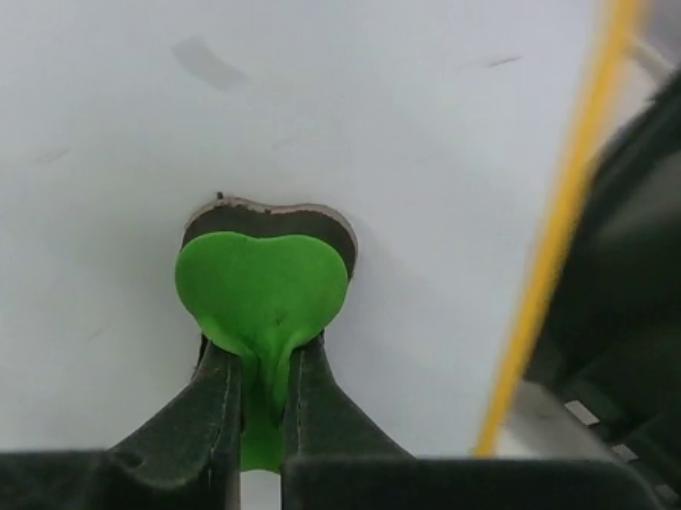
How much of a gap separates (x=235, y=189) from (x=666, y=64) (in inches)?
12.14

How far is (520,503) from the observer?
0.031m

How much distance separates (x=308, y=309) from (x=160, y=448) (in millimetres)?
50

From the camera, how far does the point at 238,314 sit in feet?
0.388

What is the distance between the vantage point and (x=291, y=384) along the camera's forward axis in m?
0.102

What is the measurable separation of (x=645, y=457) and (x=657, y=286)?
0.237ft

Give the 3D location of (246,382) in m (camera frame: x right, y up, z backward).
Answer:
(-0.017, -0.023, -0.106)

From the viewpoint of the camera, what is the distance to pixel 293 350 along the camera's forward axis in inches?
4.61

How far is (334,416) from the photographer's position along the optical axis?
87mm

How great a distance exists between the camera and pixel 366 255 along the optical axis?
0.125 meters

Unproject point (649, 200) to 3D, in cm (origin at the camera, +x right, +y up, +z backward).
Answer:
(7.3, 1.3, -14.7)

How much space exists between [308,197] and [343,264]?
0.015 meters

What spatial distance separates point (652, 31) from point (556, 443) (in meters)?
0.226

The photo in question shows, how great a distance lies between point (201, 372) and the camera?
104mm

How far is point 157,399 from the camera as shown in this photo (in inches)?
5.22

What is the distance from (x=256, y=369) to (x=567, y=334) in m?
0.112

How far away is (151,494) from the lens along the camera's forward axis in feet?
0.127

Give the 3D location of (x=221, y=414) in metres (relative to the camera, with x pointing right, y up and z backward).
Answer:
(-0.018, -0.024, -0.087)
